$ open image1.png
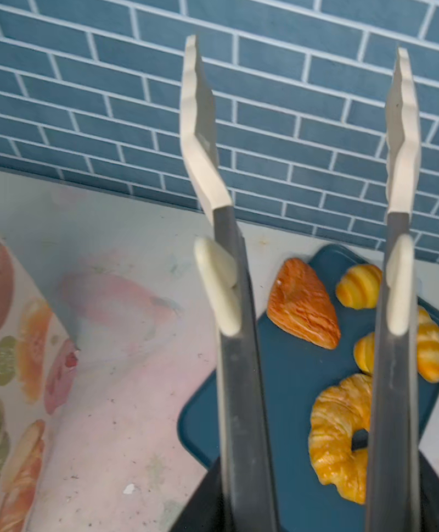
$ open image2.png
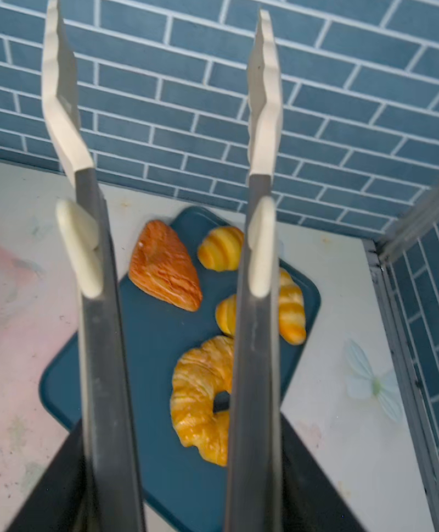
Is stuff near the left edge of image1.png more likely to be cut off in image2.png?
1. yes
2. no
1
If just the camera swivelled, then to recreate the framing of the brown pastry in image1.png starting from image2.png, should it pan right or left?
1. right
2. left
2
